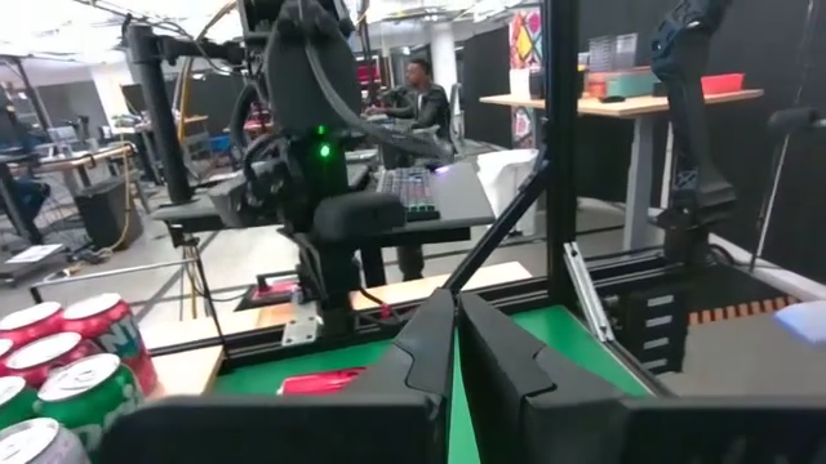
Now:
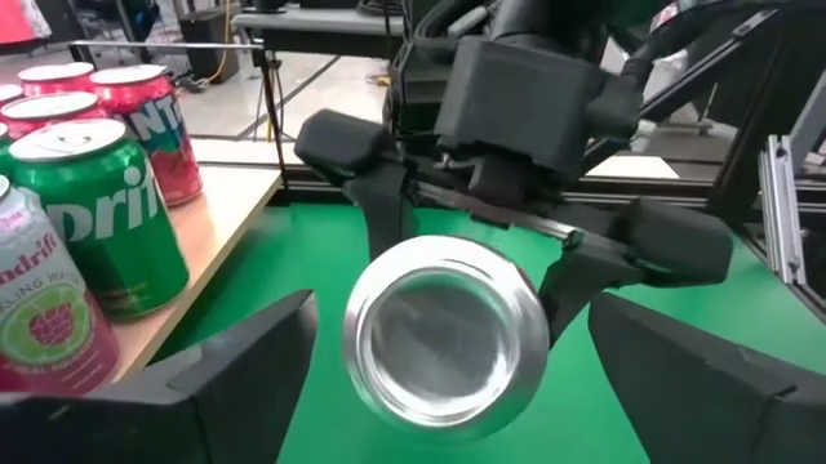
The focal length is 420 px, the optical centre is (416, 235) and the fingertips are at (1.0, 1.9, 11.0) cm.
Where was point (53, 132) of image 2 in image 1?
[69, 375]
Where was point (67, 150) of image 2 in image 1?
[83, 385]
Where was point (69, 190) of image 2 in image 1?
[85, 414]
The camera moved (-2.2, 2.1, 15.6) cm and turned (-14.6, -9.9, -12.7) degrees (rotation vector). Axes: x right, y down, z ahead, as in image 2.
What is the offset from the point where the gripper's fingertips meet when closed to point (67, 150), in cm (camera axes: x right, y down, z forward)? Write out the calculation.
Same point in image 1: (83, 385)
Lens distortion: small
With the camera's turn undone = (83, 385) rotated by (14.6, 9.9, 12.7) degrees = (186, 205)
Parallax in x = 186 - 67 = 119 px
Pixels from centre = 186 - 416 = -230 px
Depth = (focal length * move right - pixels from centre * move ahead) / parallax = (420 * (-2.2) - (-230) * 15.6) / 119 = (-924 - (-3588)) / 119 = 2664 / 119 = 22.4 cm
Right of the camera ~ -18.9 cm
Down from the camera ~ -4.6 cm
Offset = (right, down, depth) - fingertips = (-18.9, -4.6, 22.4) - (1.0, 1.9, 11.0) = (-19.9, -6.5, 11.4) cm
Between the fingers? no
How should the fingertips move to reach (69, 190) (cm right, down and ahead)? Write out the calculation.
Same point in image 1: (85, 414)
Lens distortion: small
With the camera's turn undone = (85, 414) rotated by (14.6, 9.9, 12.7) degrees = (187, 230)
Parallax in x = 187 - 69 = 118 px
Pixels from centre = 187 - 416 = -229 px
Depth = (focal length * move right - pixels from centre * move ahead) / parallax = (420 * (-2.2) - (-229) * 15.6) / 118 = (-924 - (-3572.4)) / 118 = 2648.4 / 118 = 22.4 cm
Right of the camera ~ -18.8 cm
Down from the camera ~ -2.5 cm
Offset = (right, down, depth) - fingertips = (-18.8, -2.5, 22.4) - (1.0, 1.9, 11.0) = (-19.8, -4.4, 11.4) cm
Between the fingers? no
